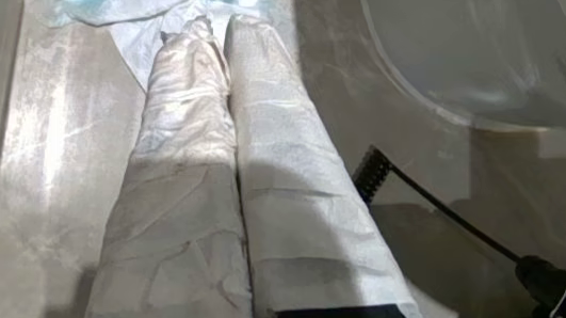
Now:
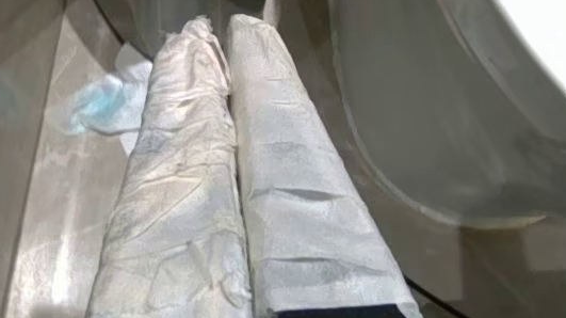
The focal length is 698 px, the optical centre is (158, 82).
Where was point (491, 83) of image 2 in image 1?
[563, 25]
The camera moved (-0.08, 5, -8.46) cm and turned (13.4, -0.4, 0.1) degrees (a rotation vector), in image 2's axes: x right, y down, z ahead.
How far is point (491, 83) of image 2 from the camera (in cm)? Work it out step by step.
Match in image 1: (563, 25)
Lens distortion: small
Corrected for the turn = (563, 25) rotated by (-13.4, 0.4, -0.1) degrees = (573, 189)
Parallax in y = 189 - 83 = 106 px
Pixels from centre = 189 - 82 = 107 px
Depth = (focal length · move down - pixels from centre · move ahead) / parallax = (698 · 5 - 107 · (-8.46)) / 106 = (3490 - (-905.22)) / 106 = 4395.22 / 106 = 41.5 cm
